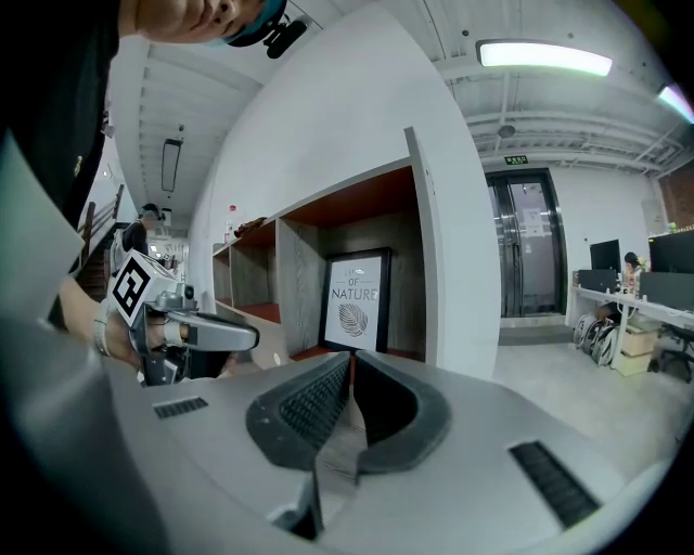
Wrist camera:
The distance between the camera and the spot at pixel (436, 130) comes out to 25 centimetres.
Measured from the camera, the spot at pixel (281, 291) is 29 centimetres away.
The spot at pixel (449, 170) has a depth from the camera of 24 centimetres.
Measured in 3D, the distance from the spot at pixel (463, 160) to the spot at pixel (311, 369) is 37 centimetres.
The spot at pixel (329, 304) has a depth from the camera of 36 centimetres.
